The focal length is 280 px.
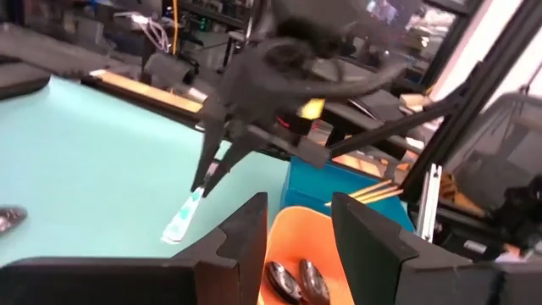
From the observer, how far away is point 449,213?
0.567 m

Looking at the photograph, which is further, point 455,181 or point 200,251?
point 455,181

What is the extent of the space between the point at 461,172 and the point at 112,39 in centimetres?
283.3

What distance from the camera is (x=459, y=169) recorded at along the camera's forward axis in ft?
3.690

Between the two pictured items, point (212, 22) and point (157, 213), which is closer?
point (157, 213)

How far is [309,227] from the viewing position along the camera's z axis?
317 millimetres

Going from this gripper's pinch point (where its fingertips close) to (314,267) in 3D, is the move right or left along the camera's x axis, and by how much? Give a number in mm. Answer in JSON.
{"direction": "right", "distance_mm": 37}

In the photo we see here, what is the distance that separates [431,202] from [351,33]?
40.2 cm

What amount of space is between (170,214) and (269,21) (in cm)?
25.6

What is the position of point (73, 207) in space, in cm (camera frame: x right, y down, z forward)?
(-22.7, 6.0, 30.8)

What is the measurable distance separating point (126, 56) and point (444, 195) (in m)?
2.757

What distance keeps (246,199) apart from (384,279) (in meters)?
0.359

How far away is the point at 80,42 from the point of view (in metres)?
3.061

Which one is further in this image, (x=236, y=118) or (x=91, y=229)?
(x=91, y=229)

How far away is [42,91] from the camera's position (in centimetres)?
48.8

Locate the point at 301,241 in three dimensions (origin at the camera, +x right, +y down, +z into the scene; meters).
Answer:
(0.033, 0.101, 0.324)

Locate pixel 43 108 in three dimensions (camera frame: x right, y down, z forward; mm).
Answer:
(-378, -76, 445)

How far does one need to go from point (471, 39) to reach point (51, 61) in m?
4.108

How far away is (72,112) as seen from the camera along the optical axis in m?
0.463

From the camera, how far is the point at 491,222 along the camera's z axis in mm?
578

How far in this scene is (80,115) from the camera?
18.16 inches

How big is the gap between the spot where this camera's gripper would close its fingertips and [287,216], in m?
0.197

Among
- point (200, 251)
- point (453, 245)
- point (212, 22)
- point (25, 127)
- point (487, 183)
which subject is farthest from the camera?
point (212, 22)

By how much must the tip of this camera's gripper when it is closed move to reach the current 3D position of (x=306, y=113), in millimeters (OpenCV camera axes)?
(16, -53, 114)

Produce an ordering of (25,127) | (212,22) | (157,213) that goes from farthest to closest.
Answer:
(212,22), (25,127), (157,213)

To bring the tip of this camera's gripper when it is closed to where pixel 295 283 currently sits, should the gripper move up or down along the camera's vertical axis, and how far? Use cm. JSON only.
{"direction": "down", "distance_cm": 12.0}

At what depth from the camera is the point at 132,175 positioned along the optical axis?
38.1 centimetres
